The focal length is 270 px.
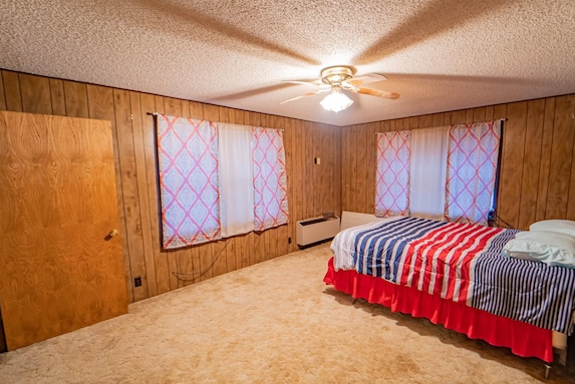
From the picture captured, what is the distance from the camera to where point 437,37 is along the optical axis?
5.79ft

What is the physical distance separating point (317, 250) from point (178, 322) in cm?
268

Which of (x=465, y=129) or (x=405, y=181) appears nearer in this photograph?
(x=465, y=129)

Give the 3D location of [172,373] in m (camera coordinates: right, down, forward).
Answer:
(-0.84, 1.32, 1.98)

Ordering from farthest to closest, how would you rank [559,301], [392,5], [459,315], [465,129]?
[465,129] > [459,315] > [559,301] > [392,5]

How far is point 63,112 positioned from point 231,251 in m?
2.43

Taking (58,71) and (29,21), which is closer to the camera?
(29,21)

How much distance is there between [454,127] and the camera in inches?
156

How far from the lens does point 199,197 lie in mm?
3502

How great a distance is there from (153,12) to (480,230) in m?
3.77

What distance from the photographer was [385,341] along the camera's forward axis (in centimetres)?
225

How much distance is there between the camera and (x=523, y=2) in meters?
1.38

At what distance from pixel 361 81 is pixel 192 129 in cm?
208

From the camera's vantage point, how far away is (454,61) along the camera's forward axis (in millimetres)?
2145

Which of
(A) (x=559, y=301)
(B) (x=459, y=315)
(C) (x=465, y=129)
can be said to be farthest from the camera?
(C) (x=465, y=129)

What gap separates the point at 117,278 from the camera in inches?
109

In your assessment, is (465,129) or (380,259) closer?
(380,259)

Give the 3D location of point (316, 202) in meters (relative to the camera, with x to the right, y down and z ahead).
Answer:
(0.56, 0.19, 5.12)

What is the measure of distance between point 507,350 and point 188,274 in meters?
3.36

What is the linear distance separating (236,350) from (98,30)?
96.5 inches

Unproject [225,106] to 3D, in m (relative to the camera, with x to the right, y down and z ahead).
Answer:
(-0.84, -1.16, 3.73)

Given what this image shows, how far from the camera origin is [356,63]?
7.29 feet

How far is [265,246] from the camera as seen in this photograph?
14.3ft
